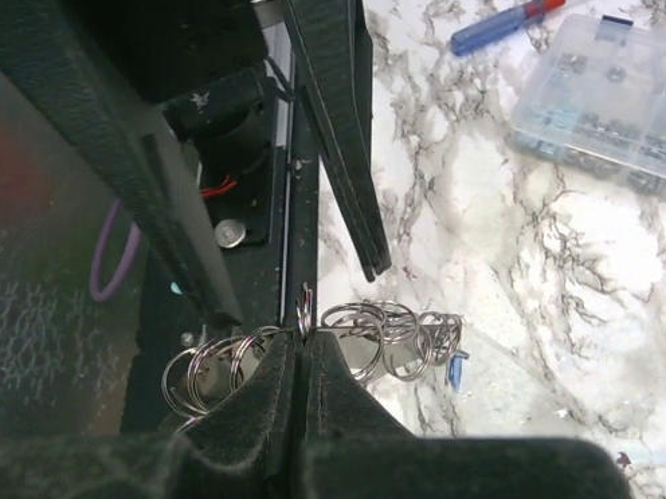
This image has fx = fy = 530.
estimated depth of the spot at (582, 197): 437 mm
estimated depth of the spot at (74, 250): 498 mm
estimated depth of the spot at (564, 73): 473 mm
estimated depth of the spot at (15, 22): 104 mm
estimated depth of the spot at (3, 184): 559 mm
